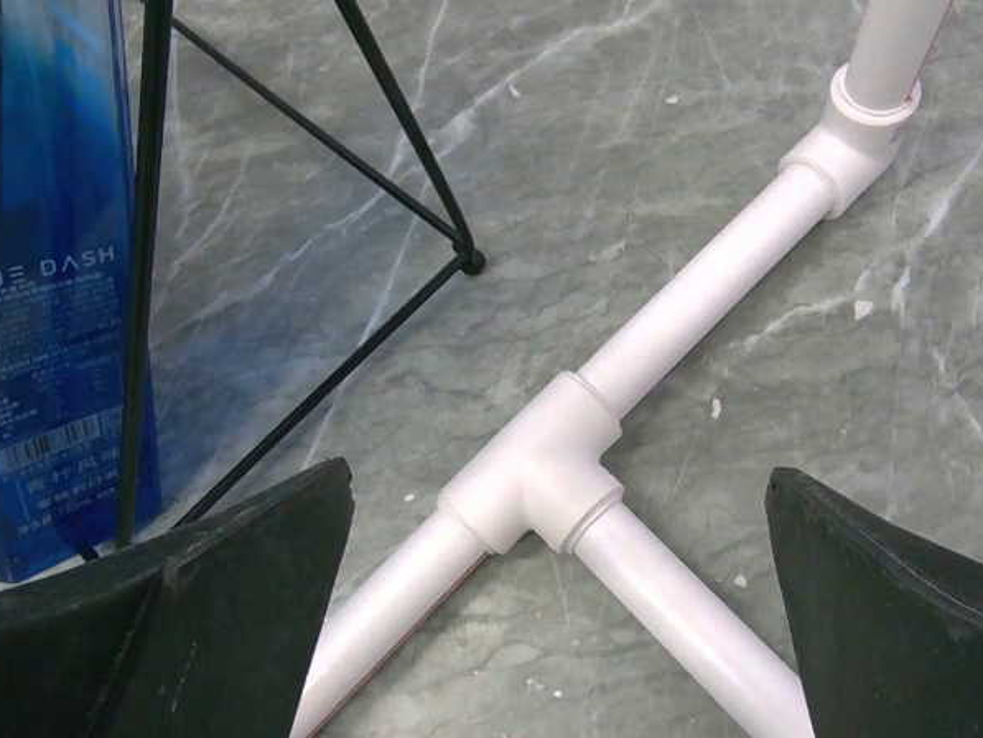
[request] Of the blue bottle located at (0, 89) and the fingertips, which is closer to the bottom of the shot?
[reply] the fingertips
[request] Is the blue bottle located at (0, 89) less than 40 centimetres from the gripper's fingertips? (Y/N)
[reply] Y
